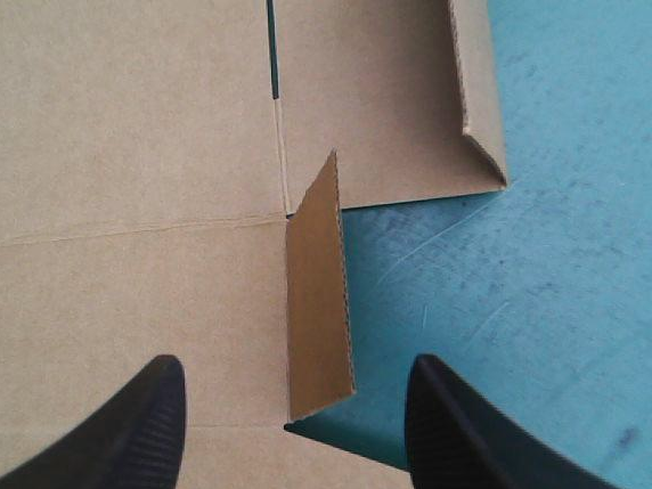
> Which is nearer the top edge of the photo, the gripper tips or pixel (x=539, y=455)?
The gripper tips are nearer the top of the photo than pixel (x=539, y=455).
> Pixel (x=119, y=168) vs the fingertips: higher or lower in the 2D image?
In the 2D image, pixel (x=119, y=168) appears higher than the fingertips.
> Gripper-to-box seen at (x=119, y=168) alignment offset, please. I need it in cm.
That's 9.1 cm to the left and 0.6 cm up.
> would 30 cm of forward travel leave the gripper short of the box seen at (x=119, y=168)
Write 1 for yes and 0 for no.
0
